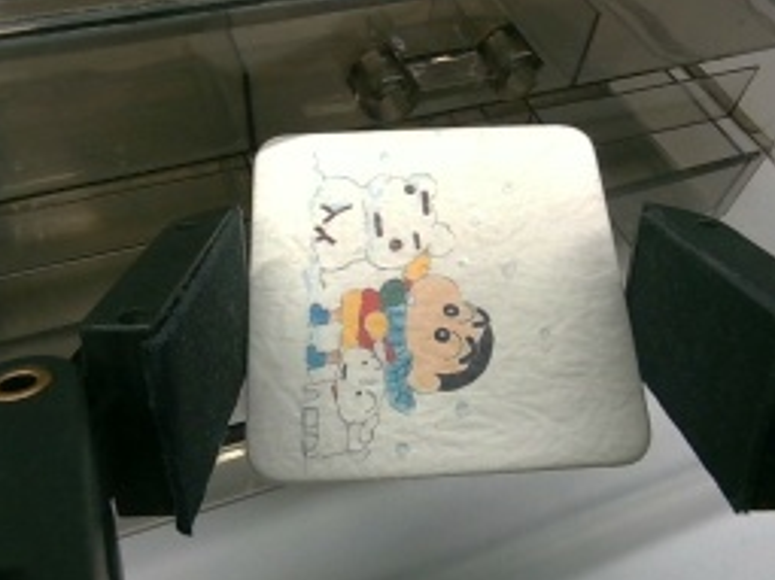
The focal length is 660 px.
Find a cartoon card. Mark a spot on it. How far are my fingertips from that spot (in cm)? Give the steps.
Where the fingertips would meet: at (450, 294), depth ≈ 11.2 cm
Cartoon card: at (442, 365), depth ≈ 9.3 cm
Ahead = object depth - fingertip depth = 9.3 - 11.2 = -1.9 cm
Right of the fingertips ≈ -0.3 cm
Down from the fingertips ≈ 1.0 cm
Distance = √(ahead² + right² + down²) = √((-1.9)² + (-0.3)² + 1.0²) = 2.2 cm
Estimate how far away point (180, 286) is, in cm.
7.7
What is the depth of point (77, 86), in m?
0.103
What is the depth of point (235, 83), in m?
0.113
